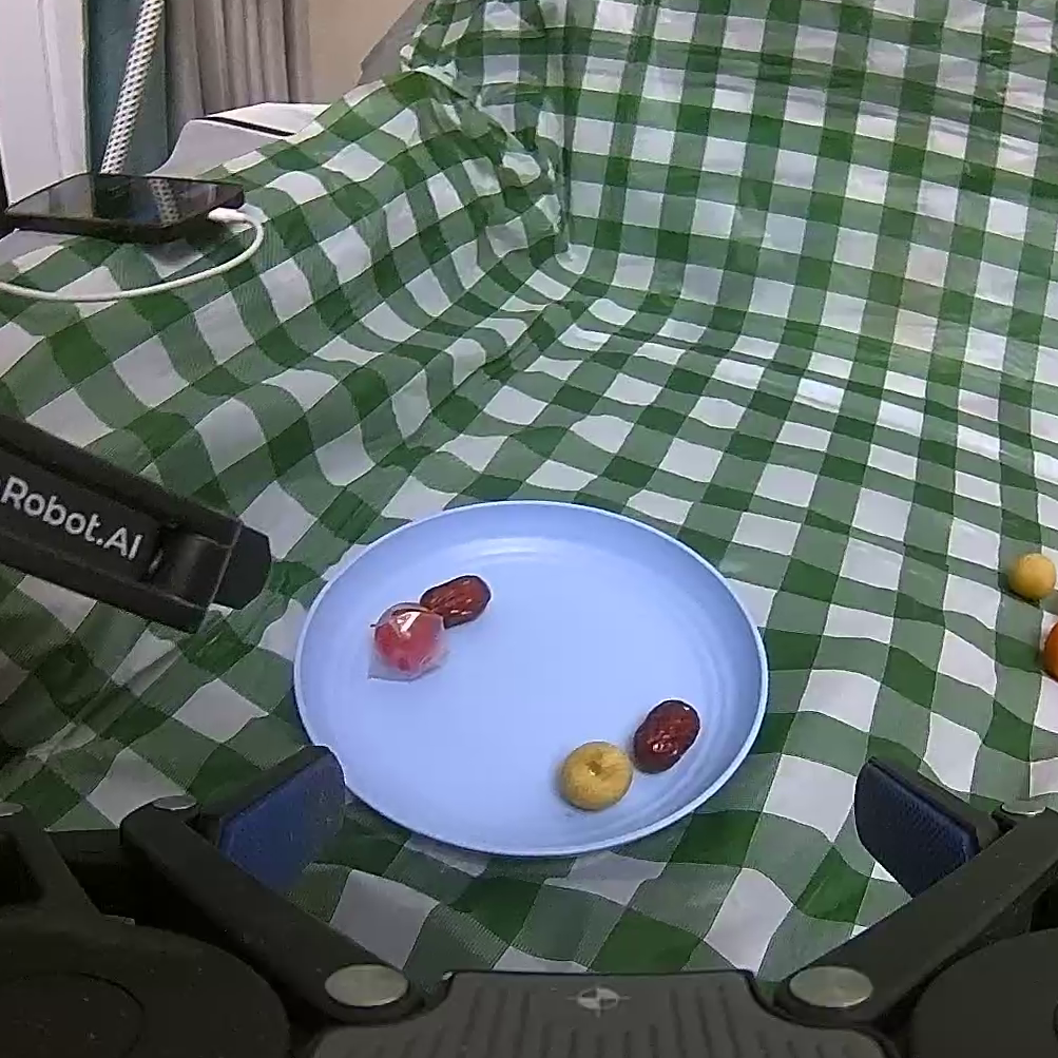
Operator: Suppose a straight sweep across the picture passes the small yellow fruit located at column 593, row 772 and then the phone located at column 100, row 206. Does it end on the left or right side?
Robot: left
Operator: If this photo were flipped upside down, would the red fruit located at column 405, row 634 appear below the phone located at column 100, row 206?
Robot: no
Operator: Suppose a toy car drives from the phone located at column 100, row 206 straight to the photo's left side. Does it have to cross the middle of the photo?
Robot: no
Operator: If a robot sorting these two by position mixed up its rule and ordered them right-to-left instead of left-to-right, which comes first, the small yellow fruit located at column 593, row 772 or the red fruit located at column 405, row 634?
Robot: the small yellow fruit
